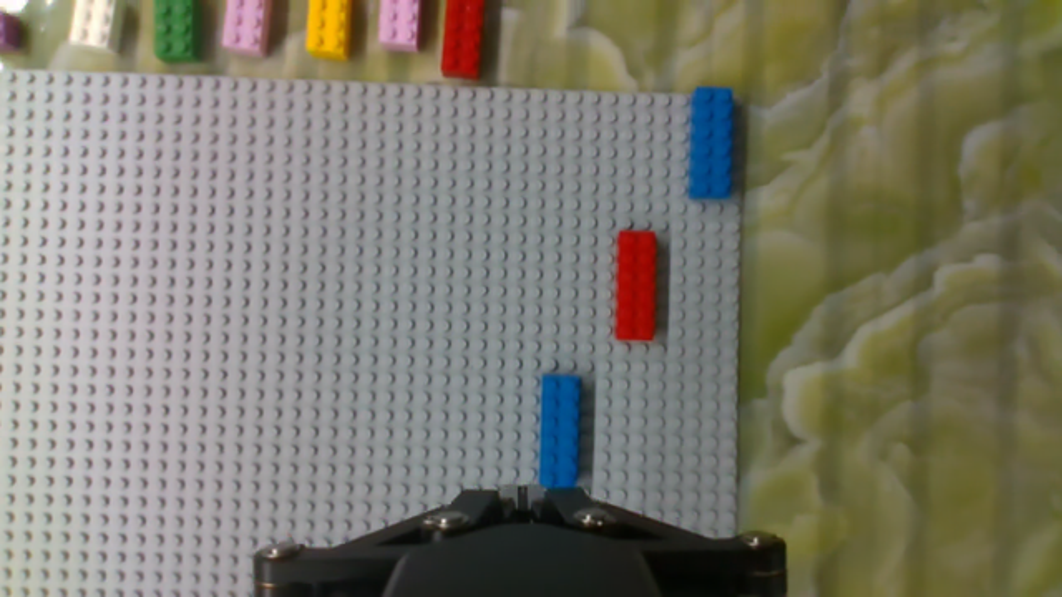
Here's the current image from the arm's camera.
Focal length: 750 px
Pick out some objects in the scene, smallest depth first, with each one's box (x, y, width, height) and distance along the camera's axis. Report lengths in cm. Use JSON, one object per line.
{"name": "blue toy brick", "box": [539, 375, 42, 113], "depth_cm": 32.2}
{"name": "purple toy brick", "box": [0, 13, 22, 40], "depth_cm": 32.3}
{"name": "red toy brick", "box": [616, 231, 41, 111], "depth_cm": 32.3}
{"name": "blue toy brick", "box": [689, 88, 46, 111], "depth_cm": 32.5}
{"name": "gray studded baseplate", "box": [0, 71, 740, 524], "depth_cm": 32.6}

